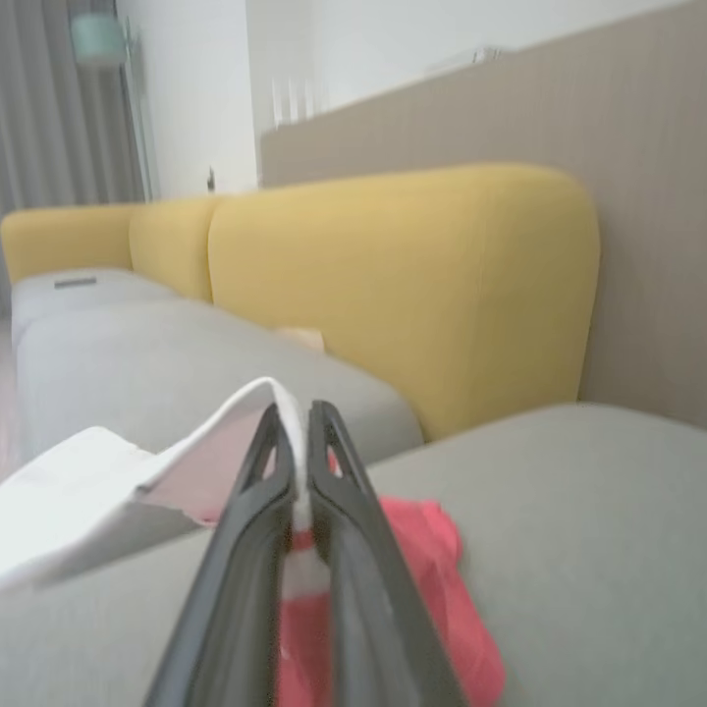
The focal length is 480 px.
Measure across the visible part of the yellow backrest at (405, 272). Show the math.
Actual size ≈ 45.1 cm
Endpoints: (395, 175), (422, 428)
Apparent size = √((422 - 395)² + (428 - 175)²) = 254 px
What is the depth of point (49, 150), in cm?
308.6
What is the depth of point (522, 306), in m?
0.711
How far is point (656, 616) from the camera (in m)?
0.288
